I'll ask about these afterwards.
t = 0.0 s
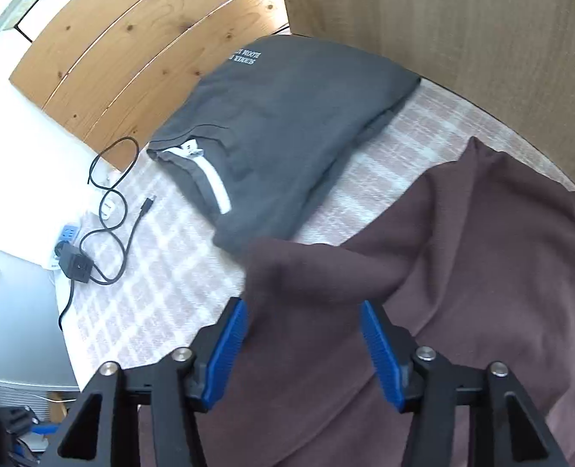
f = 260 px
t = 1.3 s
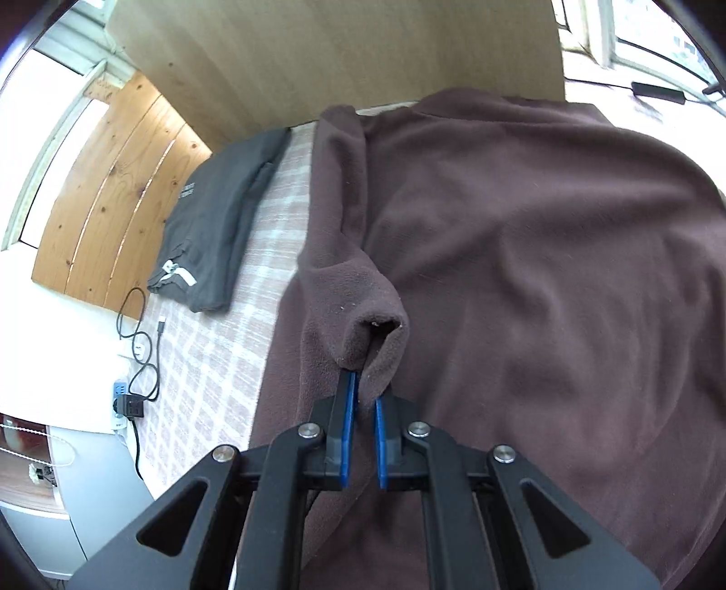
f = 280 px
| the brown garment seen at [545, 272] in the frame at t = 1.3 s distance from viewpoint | 6 inches |
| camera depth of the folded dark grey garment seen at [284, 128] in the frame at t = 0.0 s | 9 inches |
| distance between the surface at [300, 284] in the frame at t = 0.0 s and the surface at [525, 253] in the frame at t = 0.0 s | 7 inches |
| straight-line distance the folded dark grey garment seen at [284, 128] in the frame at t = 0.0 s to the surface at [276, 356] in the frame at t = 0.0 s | 7 inches |
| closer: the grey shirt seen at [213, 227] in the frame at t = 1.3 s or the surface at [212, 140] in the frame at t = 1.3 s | the grey shirt seen at [213, 227] in the frame at t = 1.3 s |
